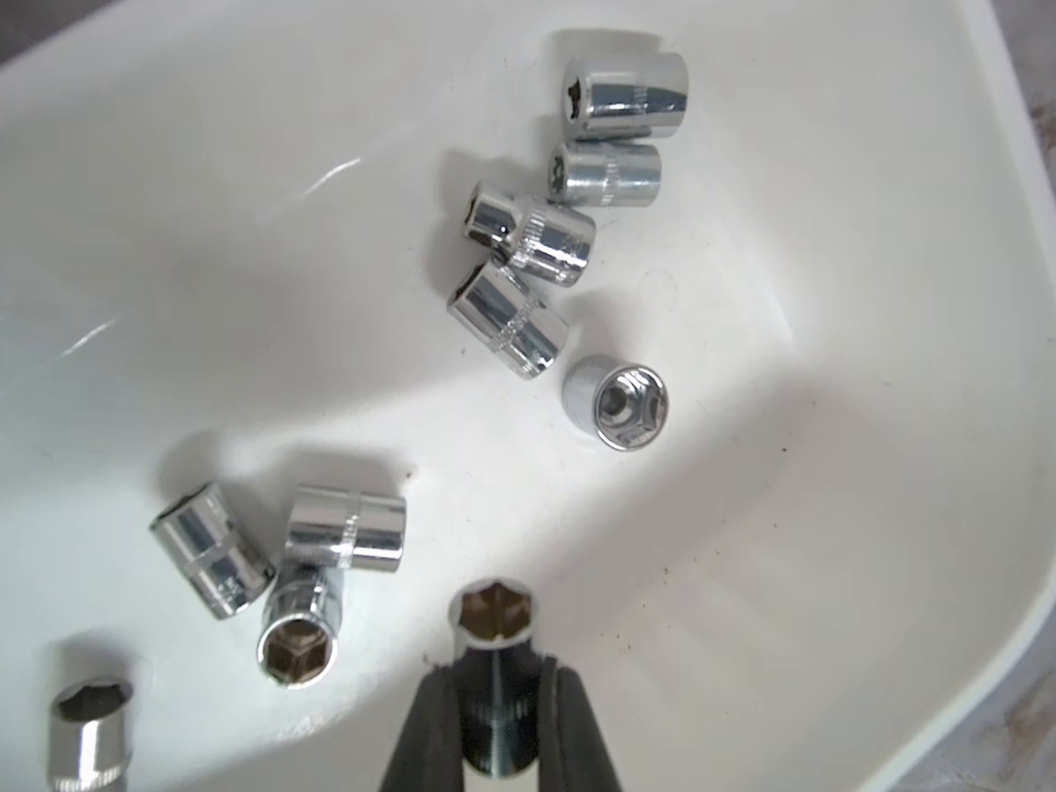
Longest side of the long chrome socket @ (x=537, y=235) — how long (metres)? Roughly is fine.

0.03

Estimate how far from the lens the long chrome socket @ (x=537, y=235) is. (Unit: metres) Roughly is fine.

0.13

